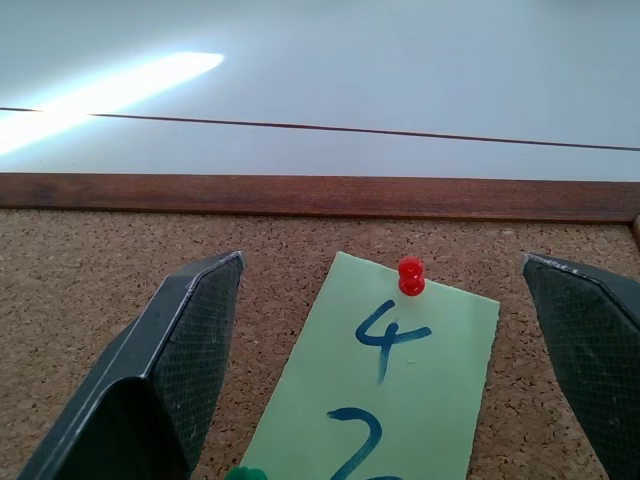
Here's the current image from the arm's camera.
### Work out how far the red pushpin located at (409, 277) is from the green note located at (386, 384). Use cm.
around 3.3 cm

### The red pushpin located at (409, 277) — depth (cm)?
around 12.3 cm

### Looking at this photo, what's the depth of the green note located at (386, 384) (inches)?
around 4.3 in

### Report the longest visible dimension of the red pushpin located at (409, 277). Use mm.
around 13 mm

